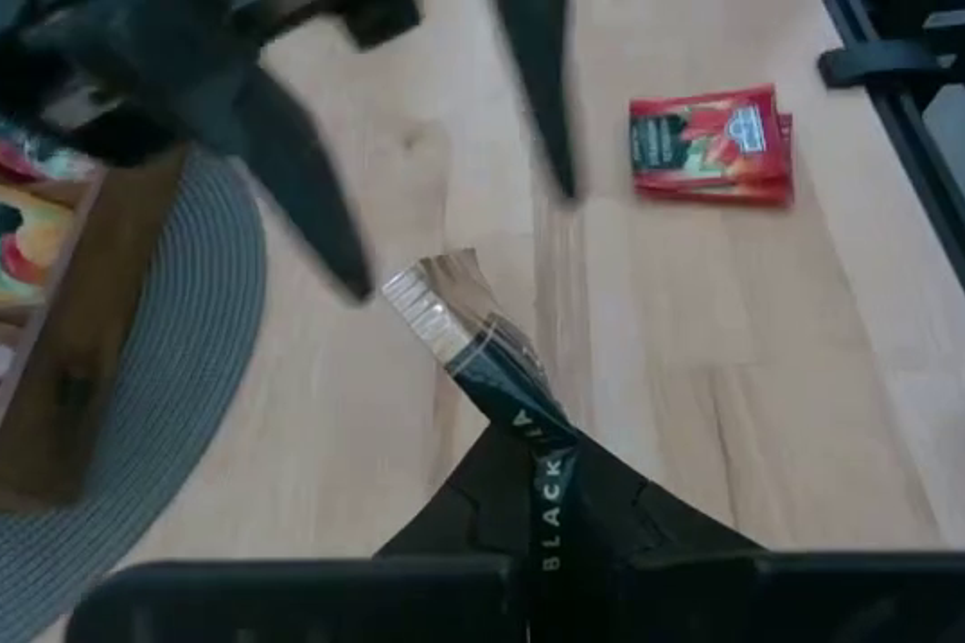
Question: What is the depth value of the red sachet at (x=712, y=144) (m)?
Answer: 0.297 meters.

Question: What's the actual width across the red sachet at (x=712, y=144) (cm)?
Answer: 7.2 centimeters.

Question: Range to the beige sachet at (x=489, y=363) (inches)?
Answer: 3.2 inches.

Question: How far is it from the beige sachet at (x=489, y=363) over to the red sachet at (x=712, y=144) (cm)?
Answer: 26.7 centimeters.

